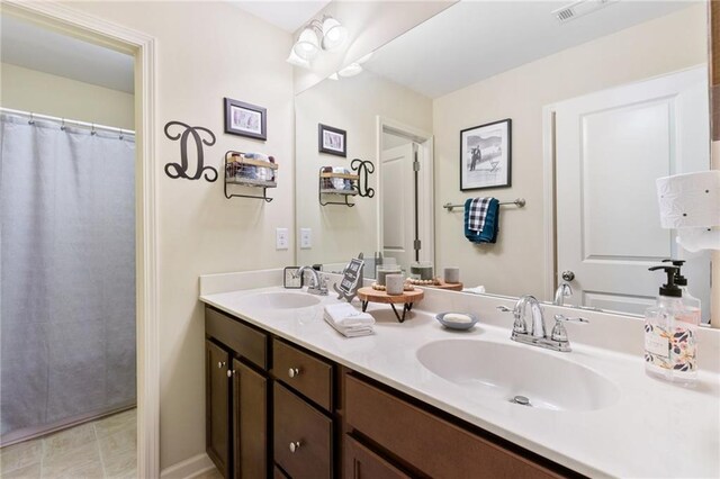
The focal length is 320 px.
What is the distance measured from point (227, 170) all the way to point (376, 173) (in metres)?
0.79

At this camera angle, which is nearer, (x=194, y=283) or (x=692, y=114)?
(x=692, y=114)

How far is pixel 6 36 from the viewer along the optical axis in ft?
6.12

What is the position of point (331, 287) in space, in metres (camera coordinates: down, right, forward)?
(0.27, -0.16, 1.82)

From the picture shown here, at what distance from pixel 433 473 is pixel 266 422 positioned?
2.42 ft

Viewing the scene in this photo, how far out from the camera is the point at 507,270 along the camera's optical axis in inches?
44.6

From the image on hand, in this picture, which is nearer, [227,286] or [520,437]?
[520,437]

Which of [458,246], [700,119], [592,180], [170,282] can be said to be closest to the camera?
[700,119]

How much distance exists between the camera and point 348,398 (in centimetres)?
81

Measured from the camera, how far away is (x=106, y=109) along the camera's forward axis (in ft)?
8.21

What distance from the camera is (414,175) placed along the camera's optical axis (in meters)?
1.45

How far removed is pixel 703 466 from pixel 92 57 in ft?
10.4

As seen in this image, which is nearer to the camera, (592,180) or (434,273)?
(592,180)

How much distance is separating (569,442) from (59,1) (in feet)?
7.04

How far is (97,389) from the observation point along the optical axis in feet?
6.97

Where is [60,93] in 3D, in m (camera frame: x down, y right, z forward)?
(-1.06, -2.17, 2.32)

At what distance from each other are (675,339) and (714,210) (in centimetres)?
29

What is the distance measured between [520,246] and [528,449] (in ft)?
2.41

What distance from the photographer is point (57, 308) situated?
2.01 metres

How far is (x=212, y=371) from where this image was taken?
5.13ft

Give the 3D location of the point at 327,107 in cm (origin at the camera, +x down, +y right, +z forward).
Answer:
(-78, -19, 190)

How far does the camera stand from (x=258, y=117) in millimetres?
1841

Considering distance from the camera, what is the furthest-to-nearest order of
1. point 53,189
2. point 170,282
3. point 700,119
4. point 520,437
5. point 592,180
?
point 53,189 > point 170,282 > point 592,180 > point 700,119 > point 520,437
